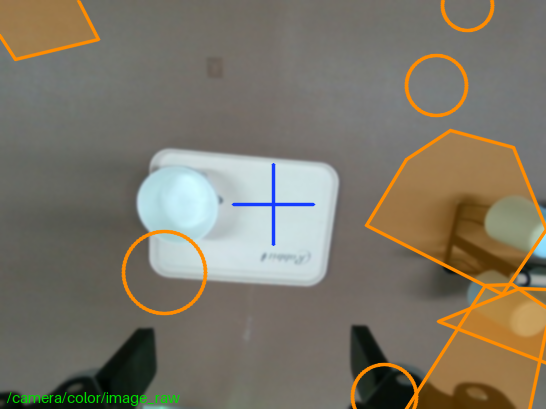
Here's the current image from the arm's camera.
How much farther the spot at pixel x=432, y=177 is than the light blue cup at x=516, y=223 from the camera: 10.9 cm.
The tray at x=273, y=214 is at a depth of 56.3 cm.
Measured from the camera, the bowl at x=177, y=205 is 53.3 cm away.
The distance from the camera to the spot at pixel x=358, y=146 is 54.6 cm.
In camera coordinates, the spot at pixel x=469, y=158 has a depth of 56.1 cm.
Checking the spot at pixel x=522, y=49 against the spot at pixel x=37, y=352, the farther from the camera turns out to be the spot at pixel x=37, y=352.
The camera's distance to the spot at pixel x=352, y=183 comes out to 56.1 cm.
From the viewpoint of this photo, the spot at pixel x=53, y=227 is 54.9 cm away.
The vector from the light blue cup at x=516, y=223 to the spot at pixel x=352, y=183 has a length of 23.9 cm.
